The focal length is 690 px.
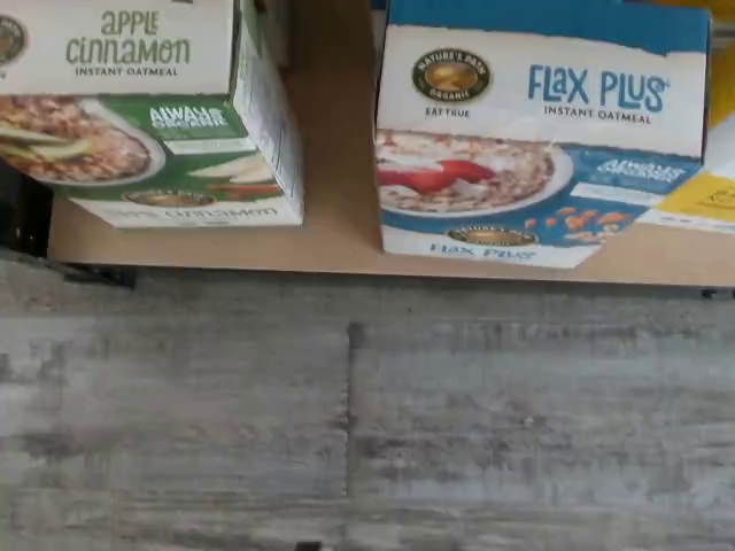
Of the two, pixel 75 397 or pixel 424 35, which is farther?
pixel 75 397

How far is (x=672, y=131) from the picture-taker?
25.9 centimetres

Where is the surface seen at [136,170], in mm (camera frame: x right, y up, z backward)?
(-117, 57, -338)

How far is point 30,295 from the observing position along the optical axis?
1.813 ft

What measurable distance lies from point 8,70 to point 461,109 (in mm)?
176

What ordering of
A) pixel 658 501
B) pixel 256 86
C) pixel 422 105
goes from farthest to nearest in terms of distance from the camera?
pixel 658 501 → pixel 256 86 → pixel 422 105

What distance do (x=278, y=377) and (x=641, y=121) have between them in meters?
0.353

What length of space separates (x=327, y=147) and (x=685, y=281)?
25.5cm

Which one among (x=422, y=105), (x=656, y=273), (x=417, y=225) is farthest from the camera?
(x=656, y=273)

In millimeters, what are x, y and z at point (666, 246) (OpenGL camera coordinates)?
(191, 28, -459)

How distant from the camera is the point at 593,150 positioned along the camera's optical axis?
259 mm

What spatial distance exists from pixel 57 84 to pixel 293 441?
0.332 m

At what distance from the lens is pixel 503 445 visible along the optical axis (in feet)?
1.717

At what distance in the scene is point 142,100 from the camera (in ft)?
0.881

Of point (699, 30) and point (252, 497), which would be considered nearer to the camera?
point (699, 30)

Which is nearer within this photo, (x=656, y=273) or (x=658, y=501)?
(x=656, y=273)

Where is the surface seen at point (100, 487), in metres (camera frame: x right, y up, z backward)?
(-0.212, -0.152, -0.534)

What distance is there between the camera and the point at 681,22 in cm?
26.7

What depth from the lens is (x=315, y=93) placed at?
478mm

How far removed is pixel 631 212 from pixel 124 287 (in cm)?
38.5

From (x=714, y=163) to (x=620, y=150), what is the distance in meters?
0.099

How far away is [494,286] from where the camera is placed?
536 millimetres

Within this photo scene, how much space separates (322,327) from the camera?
0.539 m
